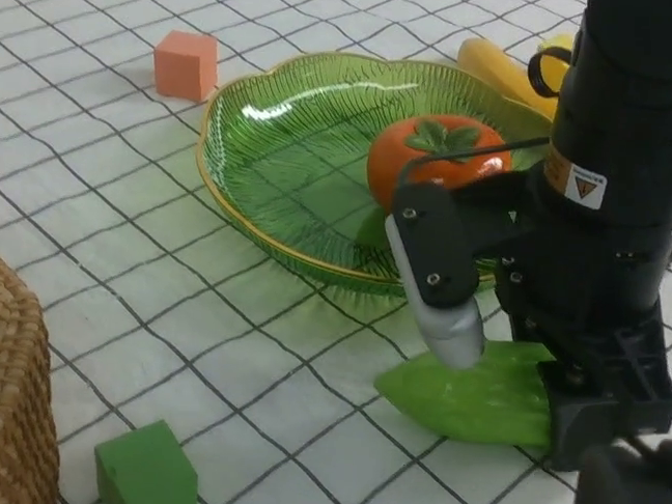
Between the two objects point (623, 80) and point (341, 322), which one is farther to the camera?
point (341, 322)

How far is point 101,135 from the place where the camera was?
67.3cm

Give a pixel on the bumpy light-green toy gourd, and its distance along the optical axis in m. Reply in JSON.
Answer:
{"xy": [467, 400], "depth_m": 0.464}

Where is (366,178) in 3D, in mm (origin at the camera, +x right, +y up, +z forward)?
(21, 52, 664)

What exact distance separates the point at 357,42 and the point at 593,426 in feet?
1.608

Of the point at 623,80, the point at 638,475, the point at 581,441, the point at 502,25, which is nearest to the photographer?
the point at 638,475

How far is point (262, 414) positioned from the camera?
0.486m

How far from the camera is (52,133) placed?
66.9 cm

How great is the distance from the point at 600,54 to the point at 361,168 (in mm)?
312

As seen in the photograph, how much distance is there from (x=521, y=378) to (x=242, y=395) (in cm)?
14.5

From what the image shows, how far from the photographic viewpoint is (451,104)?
2.320 ft

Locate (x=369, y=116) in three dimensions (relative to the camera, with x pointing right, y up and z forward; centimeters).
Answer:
(2.5, 10.3, 71.6)

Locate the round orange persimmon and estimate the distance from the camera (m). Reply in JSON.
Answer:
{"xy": [396, 160], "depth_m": 0.581}

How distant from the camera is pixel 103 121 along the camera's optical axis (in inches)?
27.01

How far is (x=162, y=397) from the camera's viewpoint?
1.596ft

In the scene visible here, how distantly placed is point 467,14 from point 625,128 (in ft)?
1.822

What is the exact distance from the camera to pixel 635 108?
1.239 ft

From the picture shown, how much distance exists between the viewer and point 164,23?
82.3 centimetres

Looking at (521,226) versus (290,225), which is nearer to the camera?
(521,226)
